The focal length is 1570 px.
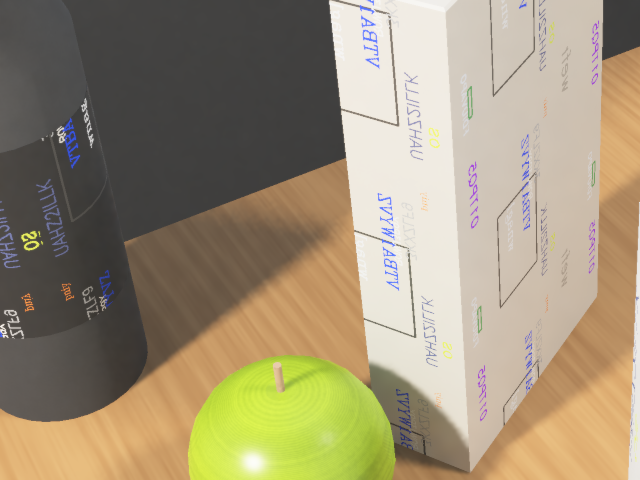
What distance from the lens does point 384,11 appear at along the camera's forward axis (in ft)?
1.336

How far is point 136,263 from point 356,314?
0.304ft

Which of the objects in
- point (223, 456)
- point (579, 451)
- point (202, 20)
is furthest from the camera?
point (202, 20)

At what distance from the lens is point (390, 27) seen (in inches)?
16.11

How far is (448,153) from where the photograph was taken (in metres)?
0.425

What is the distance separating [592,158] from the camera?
51.9 centimetres

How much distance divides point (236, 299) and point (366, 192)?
14.2 cm

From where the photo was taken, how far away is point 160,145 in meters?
0.986

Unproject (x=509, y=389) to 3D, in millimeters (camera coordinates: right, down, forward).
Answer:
(62, 49, 515)

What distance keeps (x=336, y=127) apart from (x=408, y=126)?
0.617 meters

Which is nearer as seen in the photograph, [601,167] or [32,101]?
[32,101]

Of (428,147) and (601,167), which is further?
(601,167)

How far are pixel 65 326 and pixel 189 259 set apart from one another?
0.095m

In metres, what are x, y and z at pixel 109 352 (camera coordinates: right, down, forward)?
(-0.072, 0.038, 0.536)

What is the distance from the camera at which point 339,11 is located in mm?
416

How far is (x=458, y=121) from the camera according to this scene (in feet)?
1.382

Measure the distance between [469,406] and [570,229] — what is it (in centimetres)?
7.4

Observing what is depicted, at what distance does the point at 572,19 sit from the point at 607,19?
0.650 meters

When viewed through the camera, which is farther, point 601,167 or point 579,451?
point 601,167

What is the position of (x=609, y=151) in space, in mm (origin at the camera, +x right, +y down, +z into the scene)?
(116, -36, 630)

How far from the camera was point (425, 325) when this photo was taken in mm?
474

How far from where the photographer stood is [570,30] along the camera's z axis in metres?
0.470

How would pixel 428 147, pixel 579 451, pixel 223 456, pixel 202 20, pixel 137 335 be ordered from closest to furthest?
pixel 428 147 → pixel 223 456 → pixel 579 451 → pixel 137 335 → pixel 202 20
